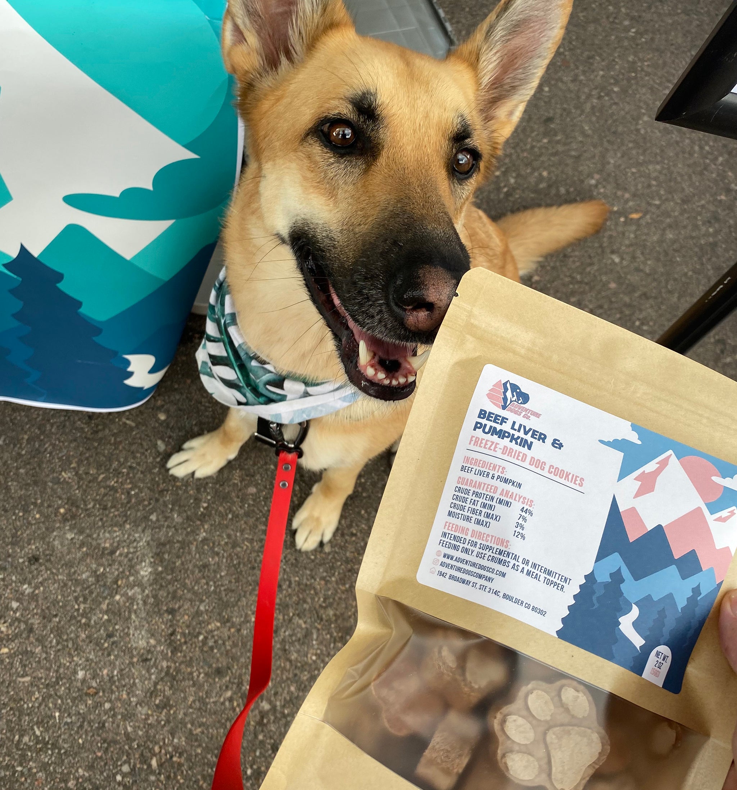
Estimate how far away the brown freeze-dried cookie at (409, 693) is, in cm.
29.4
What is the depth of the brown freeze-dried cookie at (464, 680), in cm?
29.4
